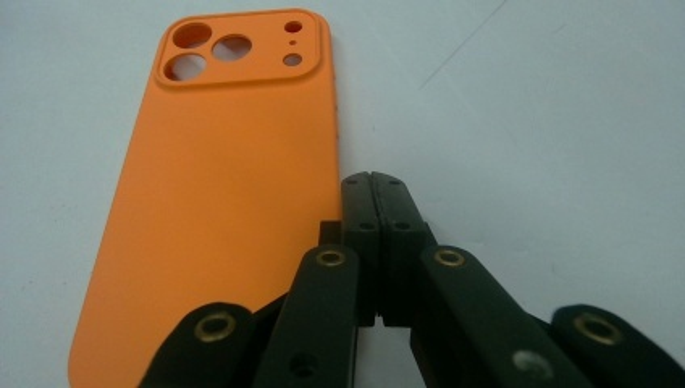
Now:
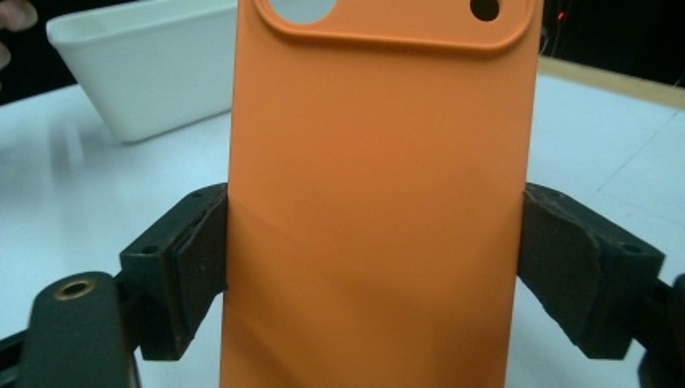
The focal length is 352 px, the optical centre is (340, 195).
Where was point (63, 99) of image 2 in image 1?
out of view
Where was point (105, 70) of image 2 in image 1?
out of view
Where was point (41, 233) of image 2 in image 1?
out of view
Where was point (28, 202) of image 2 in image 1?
out of view
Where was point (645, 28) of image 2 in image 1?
out of view
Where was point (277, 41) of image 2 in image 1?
moved
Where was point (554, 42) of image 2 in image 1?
out of view
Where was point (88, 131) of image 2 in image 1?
out of view
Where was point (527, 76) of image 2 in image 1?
moved
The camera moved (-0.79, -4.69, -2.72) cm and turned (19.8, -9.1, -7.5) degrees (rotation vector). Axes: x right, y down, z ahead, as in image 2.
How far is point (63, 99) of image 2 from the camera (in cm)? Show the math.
In image 1: out of view, so can't triangulate
Depth ≈ 39.9 cm
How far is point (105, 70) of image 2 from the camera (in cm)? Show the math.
In image 1: out of view, so can't triangulate
Depth ≈ 26.9 cm
